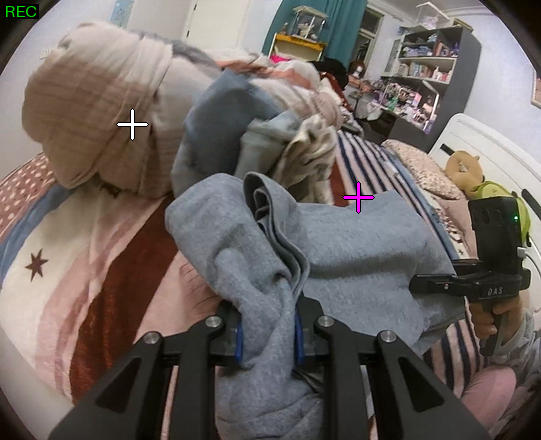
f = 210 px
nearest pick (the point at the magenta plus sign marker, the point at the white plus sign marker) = The point at the white plus sign marker
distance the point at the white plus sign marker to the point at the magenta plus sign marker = 53.9 cm
